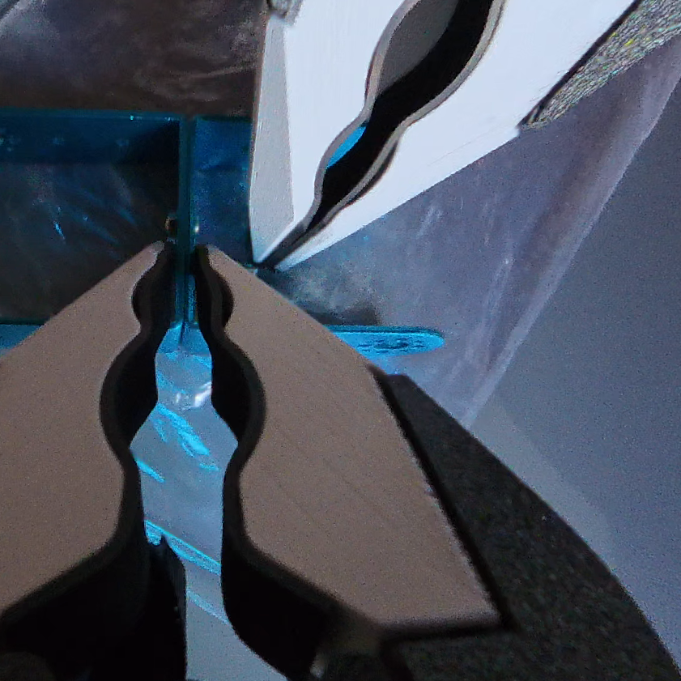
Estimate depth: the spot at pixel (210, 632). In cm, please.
I'd say 15.6 centimeters.
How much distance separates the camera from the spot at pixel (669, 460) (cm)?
20.1 centimeters or so.
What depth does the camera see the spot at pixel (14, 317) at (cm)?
The camera is 15.7 centimeters from the spot at pixel (14, 317).
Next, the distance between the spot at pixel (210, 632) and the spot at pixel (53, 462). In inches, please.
3.8 inches or so.
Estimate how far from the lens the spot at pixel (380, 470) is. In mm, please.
It's 84 millimeters away.
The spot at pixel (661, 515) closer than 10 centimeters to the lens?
nope
